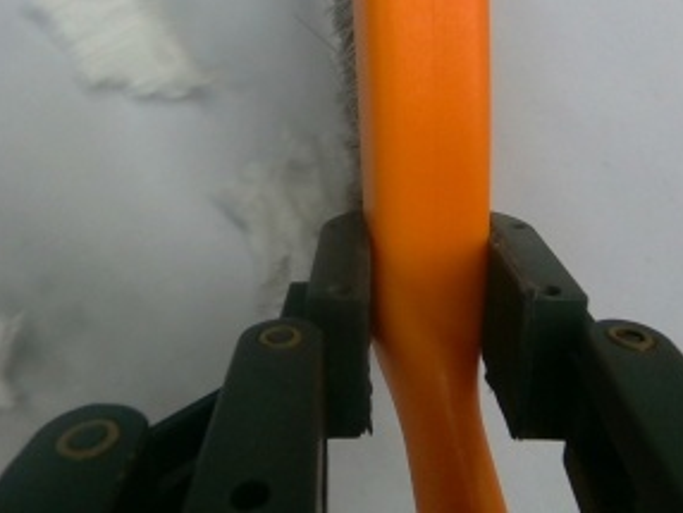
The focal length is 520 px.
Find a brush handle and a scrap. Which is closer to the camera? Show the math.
Brush handle: at (426, 180), depth ≈ 8.6 cm
Scrap: at (280, 206), depth ≈ 15.8 cm
Depths: 8.6 < 15.8
Answer: brush handle
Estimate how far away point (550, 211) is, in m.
0.180
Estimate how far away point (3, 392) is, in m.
0.134
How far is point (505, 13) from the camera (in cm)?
18.7
